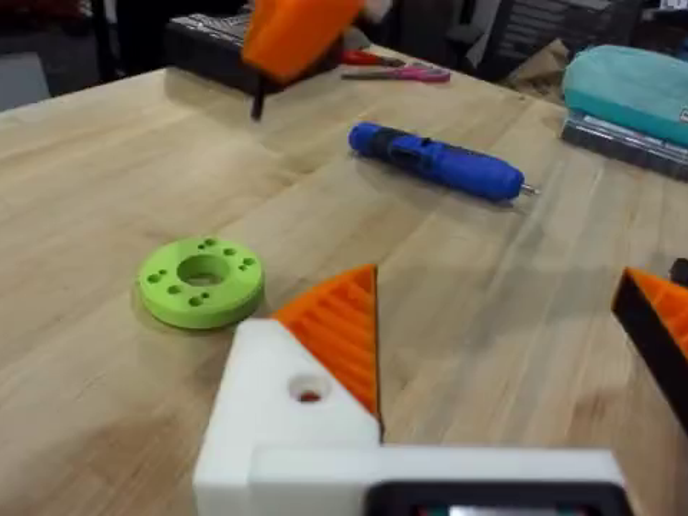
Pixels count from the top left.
Is the screwdriver located at (x=462, y=169) more than 2 cm wide, edge to edge?
Answer:
Yep.
Farther one, the teal pouch or the screwdriver located at (x=462, y=169)?
Answer:
teal pouch
What's your best estimate of how long the screwdriver located at (x=462, y=169) is in cm? A rough figure will do. Number only.
Answer:
23
